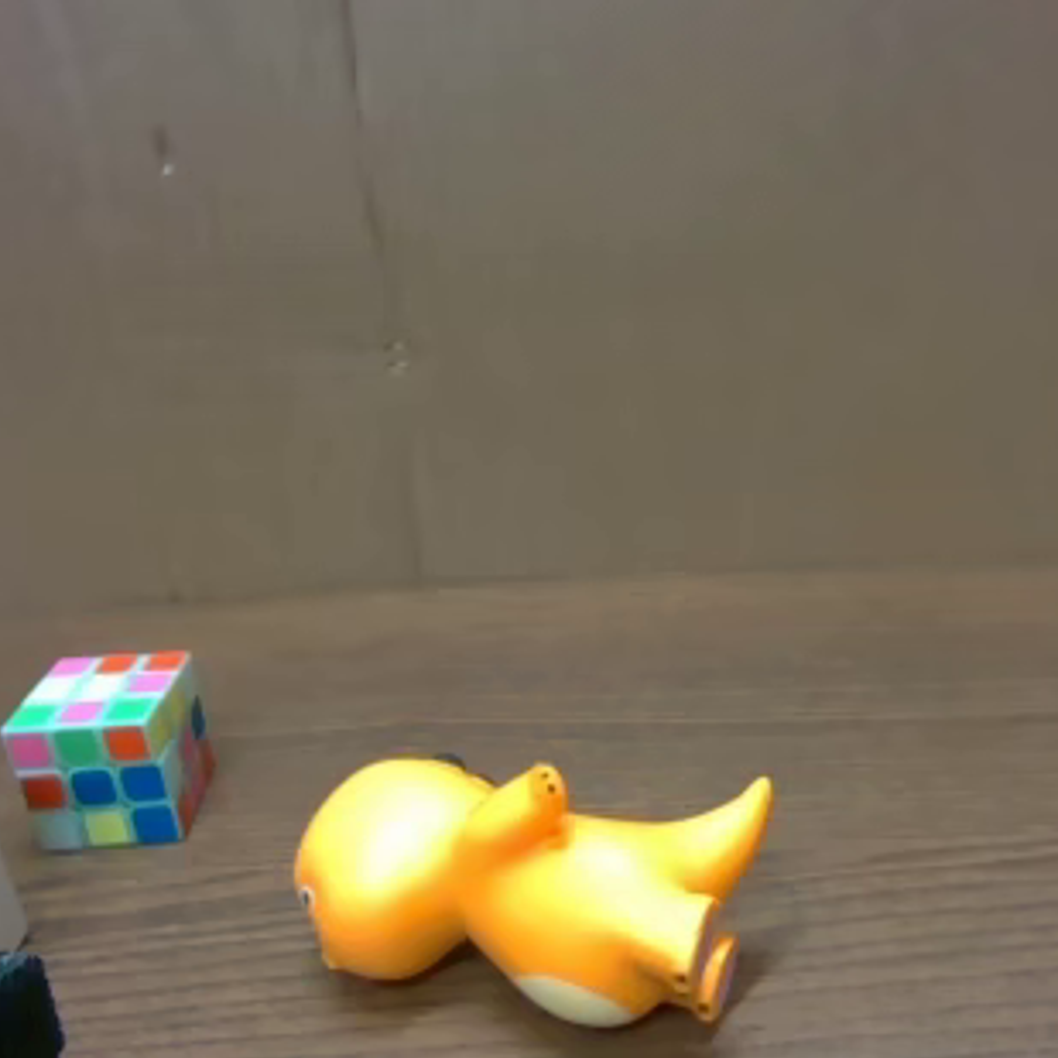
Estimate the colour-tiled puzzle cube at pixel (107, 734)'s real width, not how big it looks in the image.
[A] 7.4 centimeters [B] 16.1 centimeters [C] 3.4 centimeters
[A]
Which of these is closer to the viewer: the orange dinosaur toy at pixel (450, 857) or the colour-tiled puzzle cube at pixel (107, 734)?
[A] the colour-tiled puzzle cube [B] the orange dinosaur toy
[B]
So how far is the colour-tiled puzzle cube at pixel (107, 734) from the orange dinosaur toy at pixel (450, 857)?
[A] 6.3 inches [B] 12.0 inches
[A]
